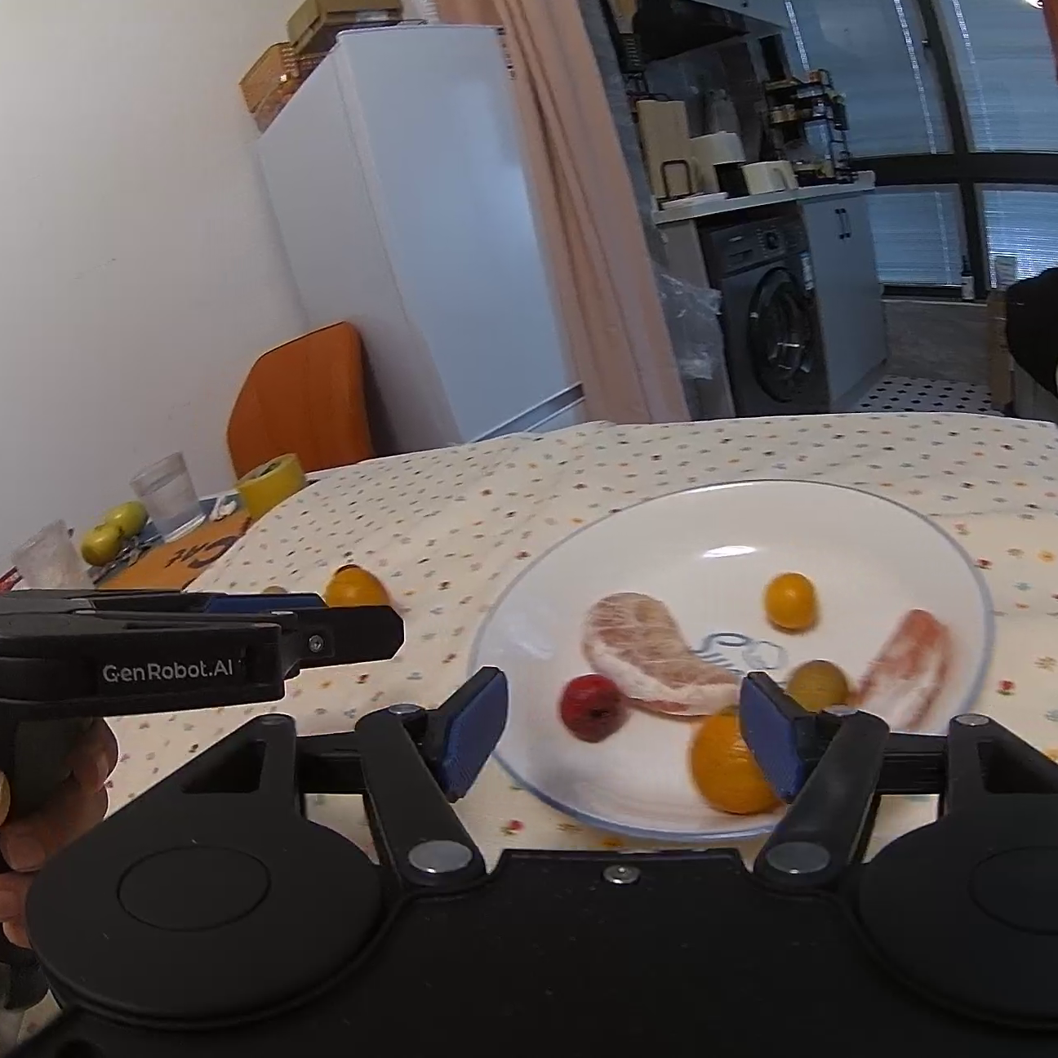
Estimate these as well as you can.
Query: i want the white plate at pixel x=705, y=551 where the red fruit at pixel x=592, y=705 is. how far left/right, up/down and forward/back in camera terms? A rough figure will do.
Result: Left by 5 centimeters / down by 6 centimeters / back by 8 centimeters
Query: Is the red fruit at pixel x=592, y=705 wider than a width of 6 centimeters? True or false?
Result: False
